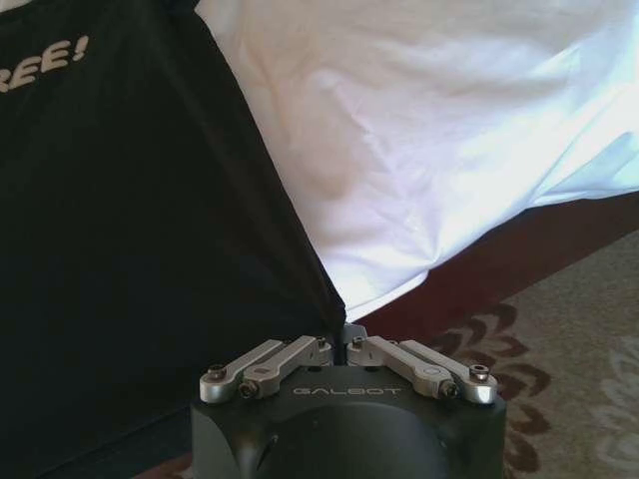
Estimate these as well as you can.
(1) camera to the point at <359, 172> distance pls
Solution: 295 mm
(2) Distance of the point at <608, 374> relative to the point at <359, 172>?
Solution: 647 mm
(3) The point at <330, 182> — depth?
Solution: 298 mm
